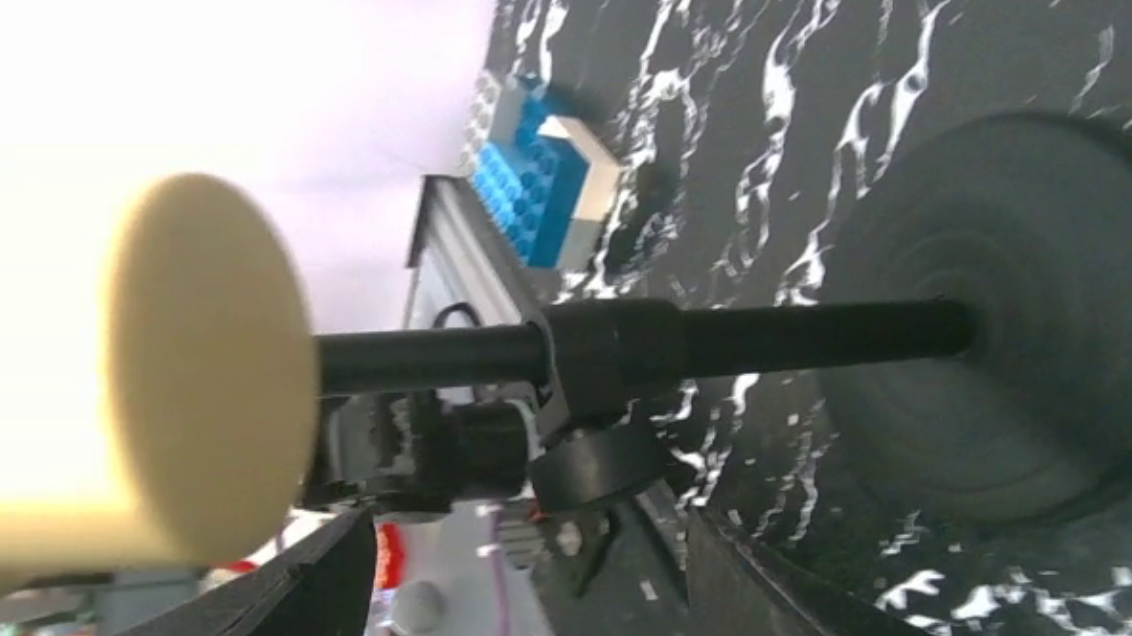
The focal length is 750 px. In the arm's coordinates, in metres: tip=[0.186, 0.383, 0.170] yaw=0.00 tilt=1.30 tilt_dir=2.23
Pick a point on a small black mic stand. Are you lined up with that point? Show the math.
Small black mic stand: pixel (784, 324)
Going straight down, the gripper lands at: (1010, 499)
Error right in the picture ~ 0.000 m
Error up in the picture ~ 0.044 m
Picture right, in the arm's axes = (cos(yaw), sin(yaw)) = (cos(0.00), sin(0.00)) = (1.000, 0.000)
Picture up, in the arm's axes = (-sin(yaw), cos(yaw)) = (0.000, 1.000)
Move = error right * picture right + error up * picture up = 0.000 * (1.000, 0.000) + 0.044 * (0.000, 1.000) = (0.000, 0.044) m
Goal = tip + move = (0.186, 0.383) + (0.000, 0.044) = (0.186, 0.427) m
Distance to move = sqrt(0.000**2 + 0.044**2) = 0.044 m
Lined up (within 0.02 m)? 0.044 >= 0.02, so no
